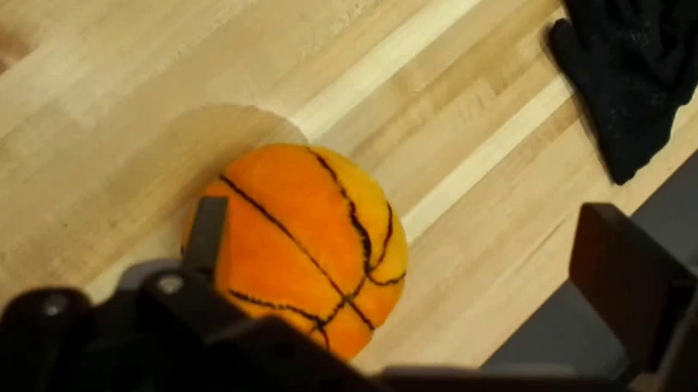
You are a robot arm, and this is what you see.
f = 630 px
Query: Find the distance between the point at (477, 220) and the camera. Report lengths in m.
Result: 0.536 metres
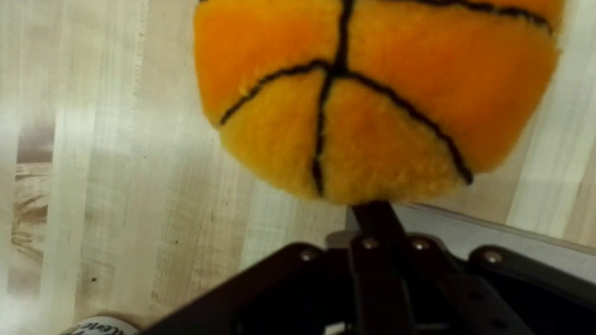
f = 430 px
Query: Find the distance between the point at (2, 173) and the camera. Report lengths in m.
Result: 0.277 metres
